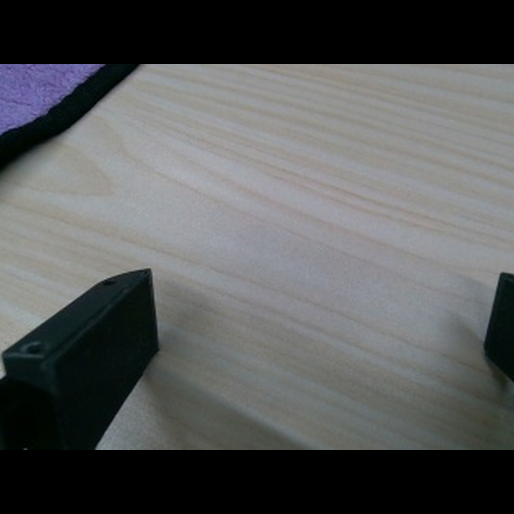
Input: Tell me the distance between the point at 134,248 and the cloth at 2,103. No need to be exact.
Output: 91mm
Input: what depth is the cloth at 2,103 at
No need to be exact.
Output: 147mm
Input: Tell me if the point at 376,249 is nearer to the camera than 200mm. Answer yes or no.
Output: yes
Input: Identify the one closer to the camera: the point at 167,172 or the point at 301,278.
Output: the point at 301,278
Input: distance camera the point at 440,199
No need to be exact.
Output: 115mm
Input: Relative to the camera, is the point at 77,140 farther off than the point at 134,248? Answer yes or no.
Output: yes
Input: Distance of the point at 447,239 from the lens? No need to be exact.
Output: 108mm
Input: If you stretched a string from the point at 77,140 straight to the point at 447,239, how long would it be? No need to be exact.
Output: 138mm
